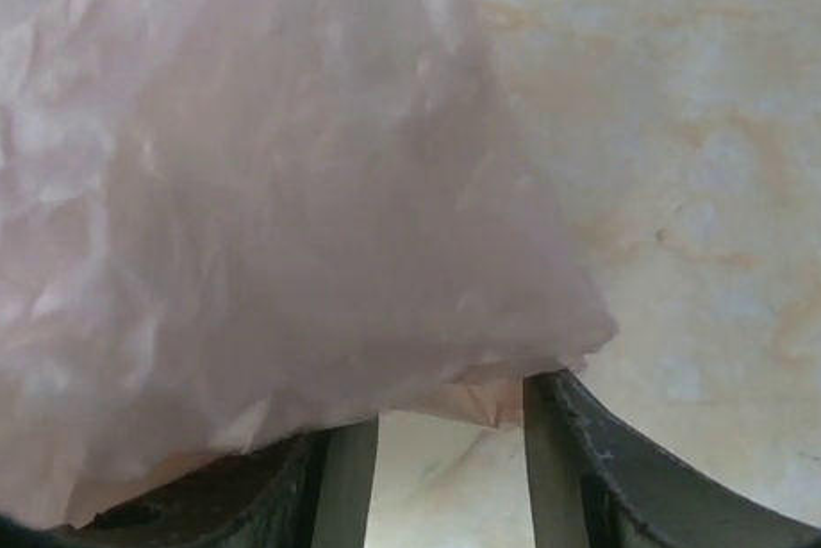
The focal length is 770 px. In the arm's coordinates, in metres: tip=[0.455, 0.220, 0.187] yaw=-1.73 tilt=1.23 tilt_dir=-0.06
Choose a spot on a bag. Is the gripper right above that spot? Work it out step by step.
Bag: at (138, 224)
Spot straight below the gripper: (447, 367)
Error right in the picture ~ -0.028 m
Error up in the picture ~ 0.011 m
Picture right, in the arm's axes = (cos(yaw), sin(yaw)) = (cos(-1.73), sin(-1.73)) = (-0.159, -0.987)
Picture up, in the arm's axes = (-sin(yaw), cos(yaw)) = (0.987, -0.159)
Move = error right * picture right + error up * picture up = -0.028 * (-0.159, -0.987) + 0.011 * (0.987, -0.159) = (0.015, 0.026) m
Goal = tip + move = (0.455, 0.220) + (0.015, 0.026) = (0.470, 0.246) m
Distance to move = sqrt(0.015**2 + 0.026**2) = 0.030 m
Lined up (within 0.02 m)? 0.030 >= 0.02, so no
